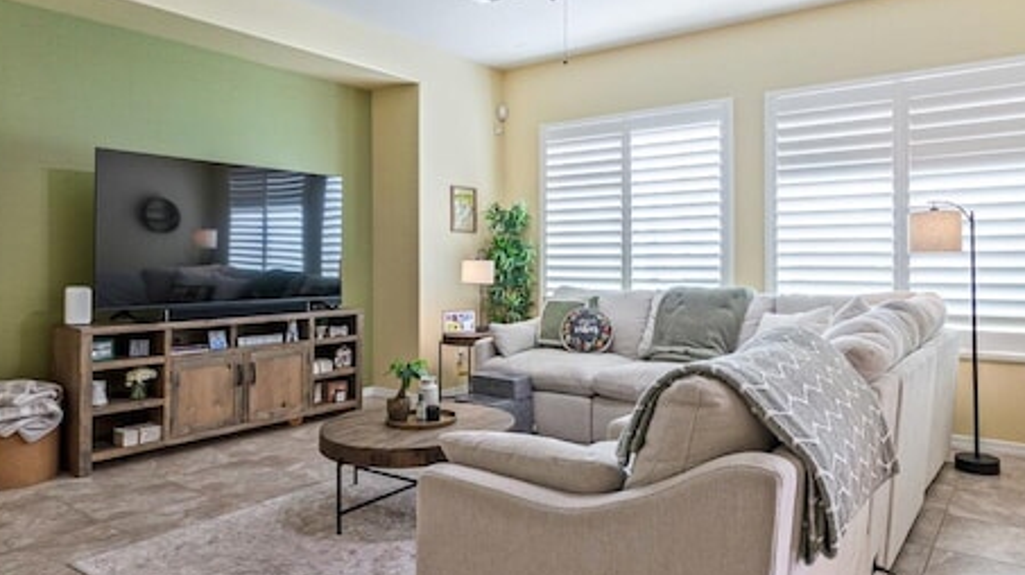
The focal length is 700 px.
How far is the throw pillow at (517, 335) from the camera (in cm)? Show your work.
Opposite edges: (489, 330), (539, 330)
True size ≈ 36.4 cm
Size in pixels = 539 - 489 = 50 px
Depth = focal length · true size / size in pixels = 700 · 36.4 / 50 = 509.6 cm
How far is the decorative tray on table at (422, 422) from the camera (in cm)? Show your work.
Opposite edges: (385, 426), (456, 413)
True size ≈ 33.3 cm
Size in pixels = √((456 - 385)² + (426 - 413)²) = 72 px
Depth = focal length · true size / size in pixels = 700 · 33.3 / 72 = 323.7 cm
